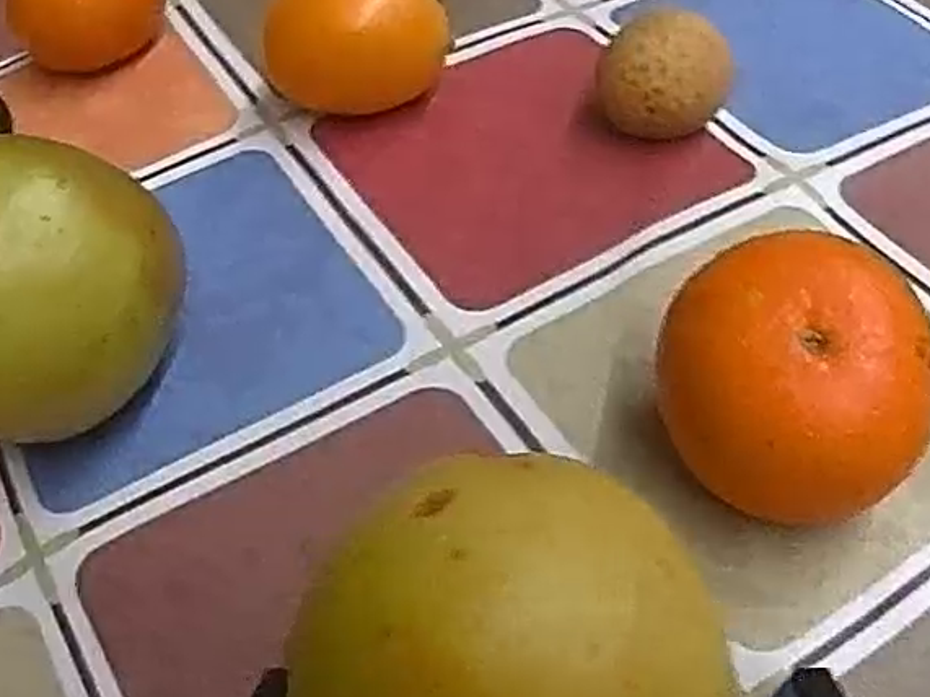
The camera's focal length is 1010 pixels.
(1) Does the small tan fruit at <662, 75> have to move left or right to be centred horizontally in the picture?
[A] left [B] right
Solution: A
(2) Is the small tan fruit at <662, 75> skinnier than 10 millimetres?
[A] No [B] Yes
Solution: A
